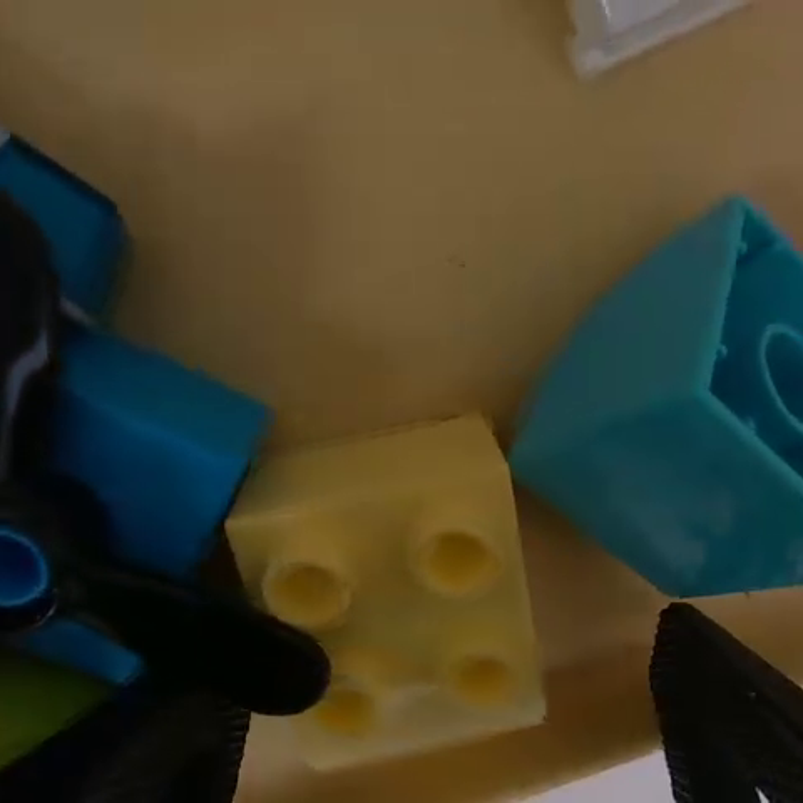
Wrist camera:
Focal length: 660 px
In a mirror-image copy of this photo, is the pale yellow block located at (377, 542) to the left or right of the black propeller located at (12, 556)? left
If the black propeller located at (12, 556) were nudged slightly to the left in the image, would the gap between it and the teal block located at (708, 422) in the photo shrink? no
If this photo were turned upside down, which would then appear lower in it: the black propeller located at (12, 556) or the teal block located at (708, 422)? the teal block
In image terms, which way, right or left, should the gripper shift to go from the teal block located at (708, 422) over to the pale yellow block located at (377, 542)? left
